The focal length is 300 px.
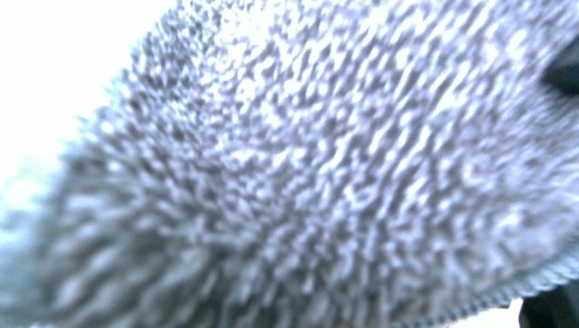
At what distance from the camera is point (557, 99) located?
58mm

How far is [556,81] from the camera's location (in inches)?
2.24
